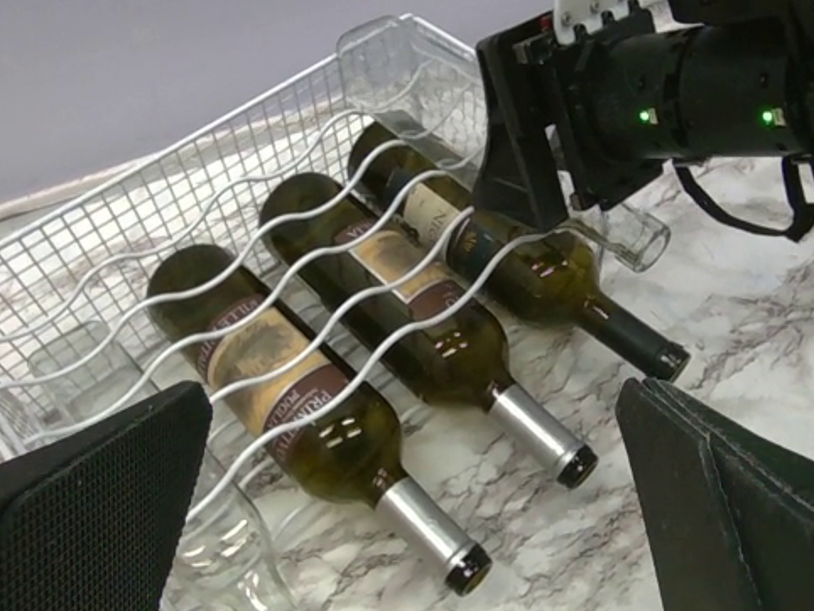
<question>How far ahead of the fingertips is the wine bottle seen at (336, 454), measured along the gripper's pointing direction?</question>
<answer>About 4.7 in.</answer>
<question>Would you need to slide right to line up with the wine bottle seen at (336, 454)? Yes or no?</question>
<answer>No.</answer>
